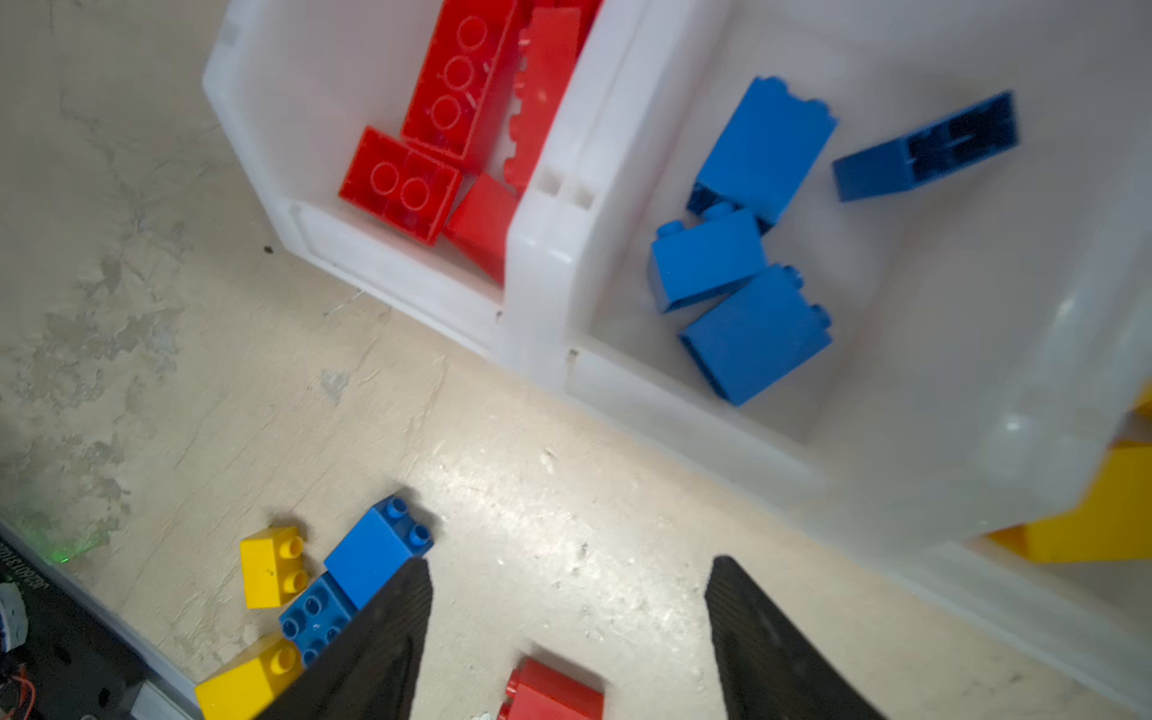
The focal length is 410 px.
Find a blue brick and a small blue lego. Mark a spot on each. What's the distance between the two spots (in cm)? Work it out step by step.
Blue brick: at (758, 336), depth ≈ 14.0 cm
Small blue lego: at (897, 166), depth ≈ 12.6 cm
Gap across the image ≈ 6.2 cm
Depth gap = 14.0 - 12.6 = 1.4 cm
Straight-line distance = √(gap across the image² + depth gap²) = √(6.2² + 1.4²) = 6.4 cm
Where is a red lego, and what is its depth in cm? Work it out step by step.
Location: (402, 186)
Opposite edges: (383, 220), (417, 151)
Apparent span = √((417 - 383)² + (220 - 151)²) = 77 px
Physical span ≈ 3.1 cm
Depth = focal length · physical span / apparent span = 410 · 3.1 / 77 = 16.5 cm
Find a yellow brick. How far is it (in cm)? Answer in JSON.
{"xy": [273, 548], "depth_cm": 19.6}
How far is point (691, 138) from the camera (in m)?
0.173
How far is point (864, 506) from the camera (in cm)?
11.7
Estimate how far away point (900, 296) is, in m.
0.144
